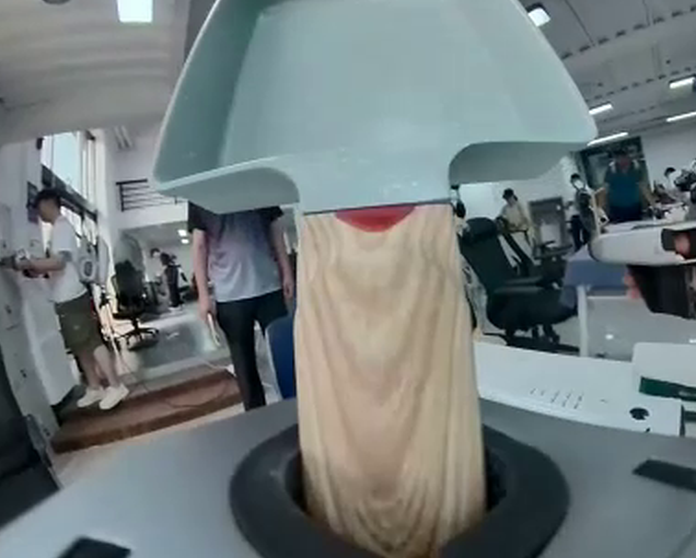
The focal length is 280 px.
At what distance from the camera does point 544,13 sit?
46.30 inches

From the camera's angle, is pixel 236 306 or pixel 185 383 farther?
pixel 185 383

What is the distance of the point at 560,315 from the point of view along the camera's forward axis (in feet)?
4.29

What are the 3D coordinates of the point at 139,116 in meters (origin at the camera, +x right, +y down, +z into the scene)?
(-2.093, -1.488, 2.144)

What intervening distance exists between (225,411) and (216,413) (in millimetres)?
77

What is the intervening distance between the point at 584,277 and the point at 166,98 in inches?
144.24

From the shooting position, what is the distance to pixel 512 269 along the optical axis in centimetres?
189.7

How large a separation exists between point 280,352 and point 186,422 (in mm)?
1649

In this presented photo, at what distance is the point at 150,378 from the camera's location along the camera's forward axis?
240.7 cm

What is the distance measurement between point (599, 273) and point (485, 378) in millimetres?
1040

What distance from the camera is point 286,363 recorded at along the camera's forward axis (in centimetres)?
105.9

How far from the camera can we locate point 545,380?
1.436ft

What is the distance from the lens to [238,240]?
1484 mm

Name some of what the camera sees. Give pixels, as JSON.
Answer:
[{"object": "handle", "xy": [385, 378]}, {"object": "pan", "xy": [365, 65]}]

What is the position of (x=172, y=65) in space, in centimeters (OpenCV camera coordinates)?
(-146.8, -163.1, 167.5)

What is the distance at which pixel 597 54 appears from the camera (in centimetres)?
192.8
